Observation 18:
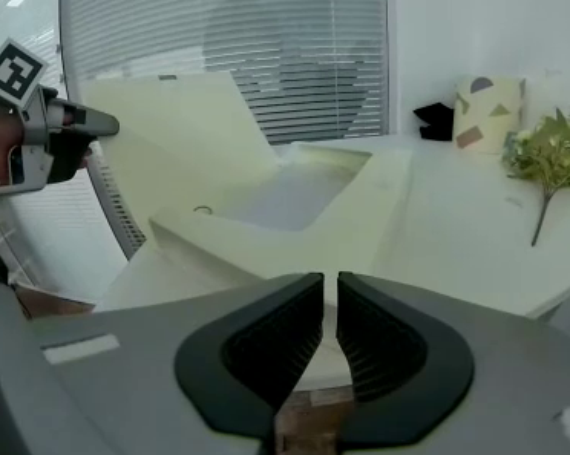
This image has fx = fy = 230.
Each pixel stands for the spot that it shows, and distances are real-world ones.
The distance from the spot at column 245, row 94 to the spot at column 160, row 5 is 38.9 cm.
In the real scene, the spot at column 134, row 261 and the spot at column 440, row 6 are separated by 89.9 cm, point to point.
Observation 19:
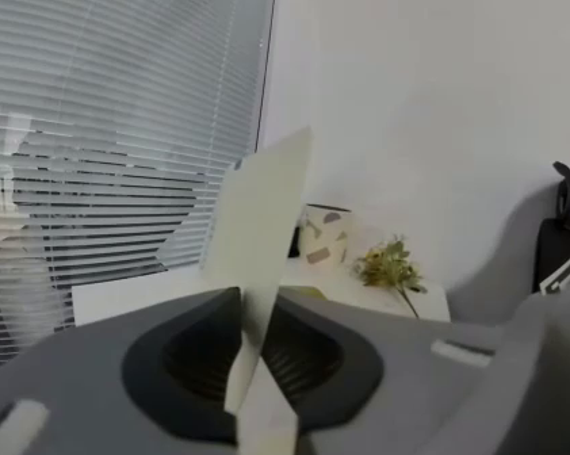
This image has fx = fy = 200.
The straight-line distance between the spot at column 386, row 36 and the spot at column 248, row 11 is 54.0 cm.
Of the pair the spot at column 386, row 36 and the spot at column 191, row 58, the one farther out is the spot at column 386, row 36.
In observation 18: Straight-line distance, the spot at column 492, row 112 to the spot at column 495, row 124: 3.0 cm.
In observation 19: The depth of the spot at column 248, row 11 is 44.5 cm.
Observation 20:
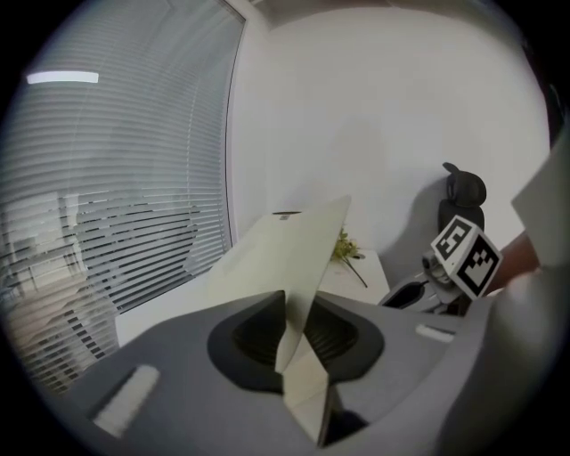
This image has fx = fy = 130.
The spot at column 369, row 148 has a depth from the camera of 51.0 cm.
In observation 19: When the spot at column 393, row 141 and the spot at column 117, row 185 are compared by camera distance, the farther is the spot at column 393, row 141.
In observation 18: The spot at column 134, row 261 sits 28.8 cm from the camera.
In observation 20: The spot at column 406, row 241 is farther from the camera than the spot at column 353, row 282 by 13.7 cm.
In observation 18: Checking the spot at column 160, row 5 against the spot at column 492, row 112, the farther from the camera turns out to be the spot at column 160, row 5.
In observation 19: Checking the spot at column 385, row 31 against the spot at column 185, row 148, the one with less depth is the spot at column 185, row 148.
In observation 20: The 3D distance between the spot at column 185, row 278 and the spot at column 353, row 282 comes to 57.6 cm.
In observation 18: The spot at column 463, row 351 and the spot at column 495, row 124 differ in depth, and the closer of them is the spot at column 463, row 351.
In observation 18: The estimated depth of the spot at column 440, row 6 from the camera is 35.6 cm.
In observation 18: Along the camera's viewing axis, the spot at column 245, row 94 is 60.0 cm out.
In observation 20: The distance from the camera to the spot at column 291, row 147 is 66.3 cm.
